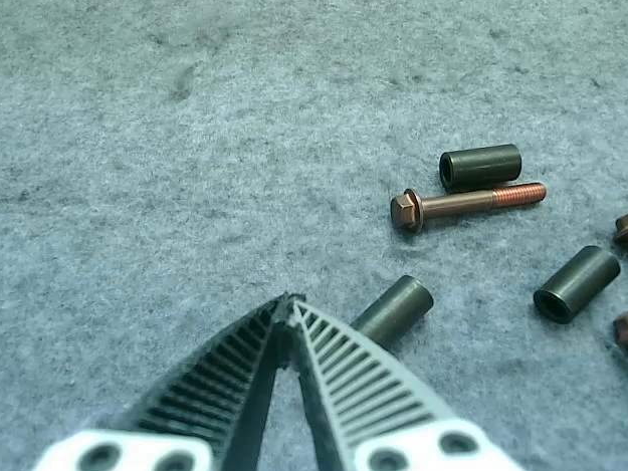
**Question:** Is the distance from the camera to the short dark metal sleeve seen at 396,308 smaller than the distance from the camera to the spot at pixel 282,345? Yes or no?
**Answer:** no

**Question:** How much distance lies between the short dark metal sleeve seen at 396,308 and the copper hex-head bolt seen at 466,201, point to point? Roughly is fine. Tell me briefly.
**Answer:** Somewhere around 65mm.

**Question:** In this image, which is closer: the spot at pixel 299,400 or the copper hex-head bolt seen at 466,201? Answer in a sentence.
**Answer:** The spot at pixel 299,400 is closer.

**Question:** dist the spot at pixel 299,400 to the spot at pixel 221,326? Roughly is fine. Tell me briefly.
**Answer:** About 45mm, straight-line.

